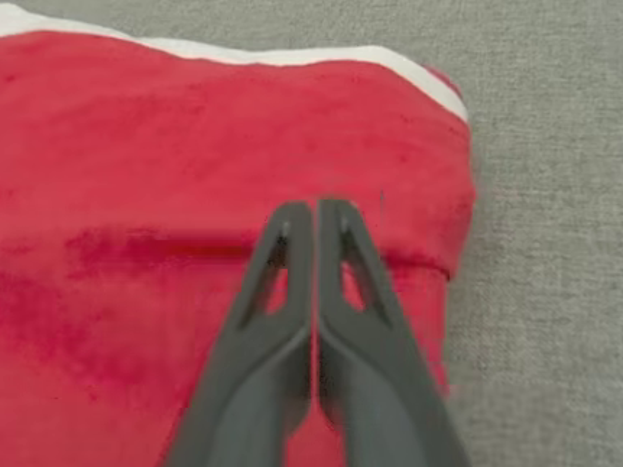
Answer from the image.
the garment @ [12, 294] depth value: 13.7 centimeters
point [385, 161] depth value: 14.5 centimeters
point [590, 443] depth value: 14.3 centimeters
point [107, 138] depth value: 15.6 centimeters
